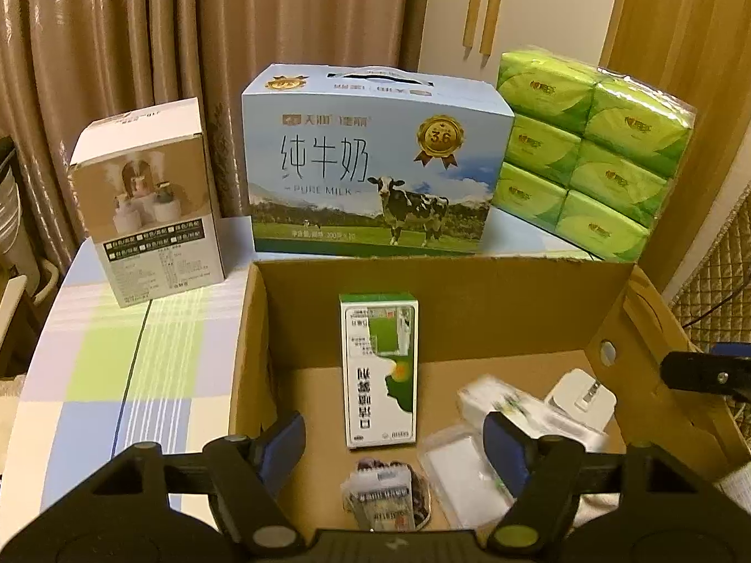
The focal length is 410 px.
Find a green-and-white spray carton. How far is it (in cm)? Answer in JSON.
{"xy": [380, 367], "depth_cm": 29.4}
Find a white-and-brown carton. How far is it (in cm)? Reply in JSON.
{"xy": [149, 203], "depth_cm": 32.4}
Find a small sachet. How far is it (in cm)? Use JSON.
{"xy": [387, 494], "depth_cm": 25.2}
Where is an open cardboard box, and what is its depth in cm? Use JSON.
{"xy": [445, 282], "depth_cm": 31.2}
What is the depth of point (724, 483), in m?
0.208
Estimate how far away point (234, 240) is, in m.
0.481
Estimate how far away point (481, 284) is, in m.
0.319
